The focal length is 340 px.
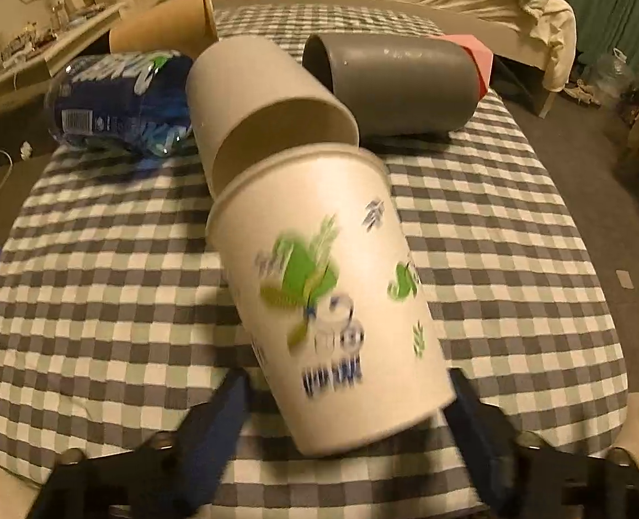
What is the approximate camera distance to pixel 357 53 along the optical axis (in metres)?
0.158

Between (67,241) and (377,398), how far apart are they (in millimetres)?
190

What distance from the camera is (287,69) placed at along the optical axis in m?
0.139

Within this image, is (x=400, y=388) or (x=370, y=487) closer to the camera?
(x=400, y=388)

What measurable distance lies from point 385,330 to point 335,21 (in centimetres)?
42.8

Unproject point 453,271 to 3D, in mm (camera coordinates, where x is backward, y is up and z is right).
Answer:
(-159, -5, 66)

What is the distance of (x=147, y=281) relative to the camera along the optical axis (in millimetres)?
149

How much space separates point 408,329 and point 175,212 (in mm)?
141

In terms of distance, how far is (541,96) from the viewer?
3.955 ft

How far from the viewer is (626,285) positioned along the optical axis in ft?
2.521

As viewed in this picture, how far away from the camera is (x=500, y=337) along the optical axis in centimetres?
14.0

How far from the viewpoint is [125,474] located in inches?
2.41

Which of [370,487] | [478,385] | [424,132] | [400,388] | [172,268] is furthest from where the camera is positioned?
[424,132]

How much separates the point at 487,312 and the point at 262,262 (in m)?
0.112

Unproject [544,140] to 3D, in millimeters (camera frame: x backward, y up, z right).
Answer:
(-1152, 530, 939)

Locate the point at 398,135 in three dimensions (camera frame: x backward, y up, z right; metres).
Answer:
(-0.217, 0.085, 0.052)

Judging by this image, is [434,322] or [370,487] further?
[434,322]

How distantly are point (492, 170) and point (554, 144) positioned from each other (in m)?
1.376

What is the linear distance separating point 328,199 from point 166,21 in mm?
237

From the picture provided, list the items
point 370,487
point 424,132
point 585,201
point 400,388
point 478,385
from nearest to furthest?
point 400,388
point 370,487
point 478,385
point 424,132
point 585,201

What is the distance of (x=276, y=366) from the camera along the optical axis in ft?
0.300

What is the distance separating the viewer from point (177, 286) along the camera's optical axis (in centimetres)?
14.9

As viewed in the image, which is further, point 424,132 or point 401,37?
point 424,132
